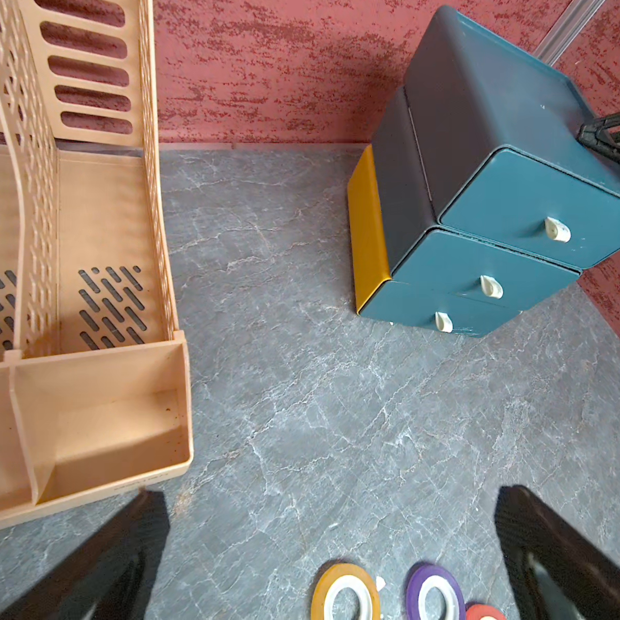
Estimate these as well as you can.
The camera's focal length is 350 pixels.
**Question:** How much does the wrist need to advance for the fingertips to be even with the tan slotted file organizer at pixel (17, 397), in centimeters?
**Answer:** 7.8cm

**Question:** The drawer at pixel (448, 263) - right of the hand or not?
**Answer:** Yes

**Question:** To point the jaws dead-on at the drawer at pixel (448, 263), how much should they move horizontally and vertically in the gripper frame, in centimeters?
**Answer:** Right: 11.1cm, down: 2.7cm

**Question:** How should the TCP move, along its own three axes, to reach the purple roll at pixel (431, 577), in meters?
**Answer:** Right: 0.084m, down: 0.236m, forward: 0.103m

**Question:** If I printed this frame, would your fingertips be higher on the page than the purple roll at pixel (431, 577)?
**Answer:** Yes

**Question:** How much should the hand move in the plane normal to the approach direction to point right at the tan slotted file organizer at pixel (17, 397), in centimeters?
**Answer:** Left: 16.2cm, down: 3.1cm

